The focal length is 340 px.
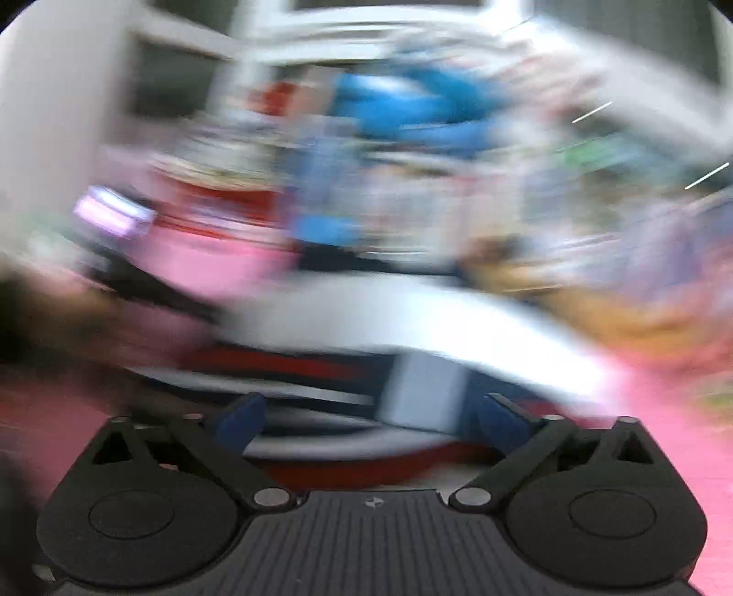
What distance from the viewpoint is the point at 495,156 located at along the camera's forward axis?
0.549 m

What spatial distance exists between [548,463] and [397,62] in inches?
25.49

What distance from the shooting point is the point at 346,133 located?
568 millimetres

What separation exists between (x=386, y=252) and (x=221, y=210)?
1.205 feet

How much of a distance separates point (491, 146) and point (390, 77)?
0.234m

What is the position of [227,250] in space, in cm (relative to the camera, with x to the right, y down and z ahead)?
(-28.5, -13.0, 61.9)

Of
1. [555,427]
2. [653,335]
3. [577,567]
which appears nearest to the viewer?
[577,567]

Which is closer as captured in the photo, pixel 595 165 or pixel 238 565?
pixel 238 565

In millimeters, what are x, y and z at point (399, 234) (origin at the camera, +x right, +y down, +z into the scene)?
(47, -154, 630)

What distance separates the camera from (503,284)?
555mm

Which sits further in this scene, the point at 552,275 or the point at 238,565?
the point at 552,275

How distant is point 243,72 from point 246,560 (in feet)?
3.531

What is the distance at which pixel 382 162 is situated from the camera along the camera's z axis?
0.582m

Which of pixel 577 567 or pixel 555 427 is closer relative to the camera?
pixel 577 567

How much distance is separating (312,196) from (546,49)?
0.597 metres

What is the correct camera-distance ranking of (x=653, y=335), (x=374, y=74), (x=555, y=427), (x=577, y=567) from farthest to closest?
1. (x=374, y=74)
2. (x=653, y=335)
3. (x=555, y=427)
4. (x=577, y=567)

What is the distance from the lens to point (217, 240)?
66.6cm

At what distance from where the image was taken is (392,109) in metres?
0.534

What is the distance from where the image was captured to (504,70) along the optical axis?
20.61 inches

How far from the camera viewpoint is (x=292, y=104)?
0.563 metres

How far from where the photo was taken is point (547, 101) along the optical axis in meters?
0.495

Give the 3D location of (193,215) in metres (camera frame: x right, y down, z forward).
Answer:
(-0.415, -0.233, 0.686)

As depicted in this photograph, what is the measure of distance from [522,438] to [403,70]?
63.6 cm
